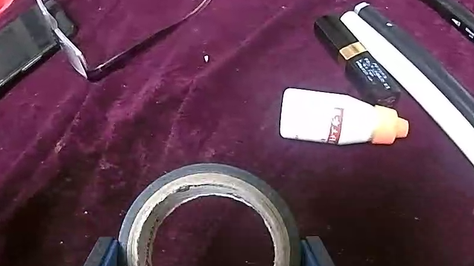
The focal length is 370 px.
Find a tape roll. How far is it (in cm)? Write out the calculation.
Pixel: (193, 181)
Opposite edges: (123, 259), (299, 246)
Size in pixels = √((299 − 123)² + (259 − 246)²) = 176 px
Real size ≈ 5.5 cm
Distance = focal length × real size / size in pixels = 370 × 5.5 / 176 = 11.6 cm
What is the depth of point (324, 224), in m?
0.181
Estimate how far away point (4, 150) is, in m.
0.265
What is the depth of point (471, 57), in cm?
19.6
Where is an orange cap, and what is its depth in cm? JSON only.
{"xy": [391, 127], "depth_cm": 17.6}
